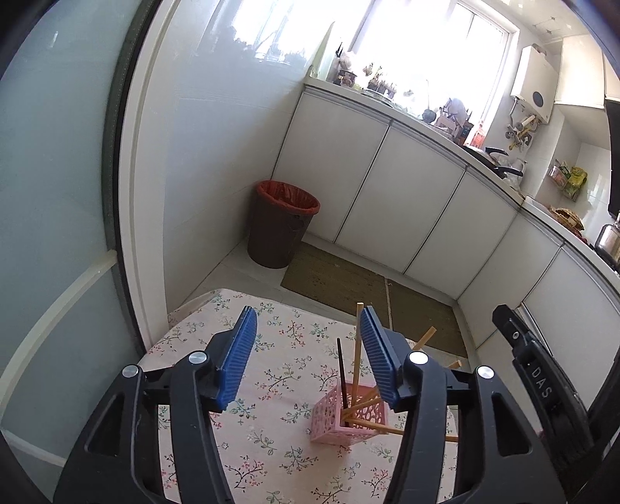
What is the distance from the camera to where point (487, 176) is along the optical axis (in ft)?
2.74

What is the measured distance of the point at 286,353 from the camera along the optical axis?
398mm

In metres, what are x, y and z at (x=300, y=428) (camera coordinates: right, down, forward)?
(-0.015, 0.265, 0.293)

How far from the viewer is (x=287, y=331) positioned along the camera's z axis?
43.7cm

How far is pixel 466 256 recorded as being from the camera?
1.06 meters

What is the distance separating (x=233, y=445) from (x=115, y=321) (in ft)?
0.76

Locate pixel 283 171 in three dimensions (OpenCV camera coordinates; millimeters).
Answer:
(-126, -377, 1053)

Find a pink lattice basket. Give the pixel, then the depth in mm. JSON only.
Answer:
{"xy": [351, 421], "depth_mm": 261}

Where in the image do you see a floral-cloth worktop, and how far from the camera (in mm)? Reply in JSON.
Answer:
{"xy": [271, 384], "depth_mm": 342}

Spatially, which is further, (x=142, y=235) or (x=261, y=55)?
(x=261, y=55)

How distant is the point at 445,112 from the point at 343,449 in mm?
1535

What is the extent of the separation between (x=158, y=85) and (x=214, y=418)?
0.40 metres

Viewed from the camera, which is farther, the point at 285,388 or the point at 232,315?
the point at 232,315

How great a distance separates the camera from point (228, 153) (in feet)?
1.93

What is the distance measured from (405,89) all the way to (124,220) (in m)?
1.68

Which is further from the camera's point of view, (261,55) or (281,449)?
(261,55)

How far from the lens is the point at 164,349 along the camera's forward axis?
0.31 m

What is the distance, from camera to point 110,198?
16.3 cm

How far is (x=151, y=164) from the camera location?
0.19m
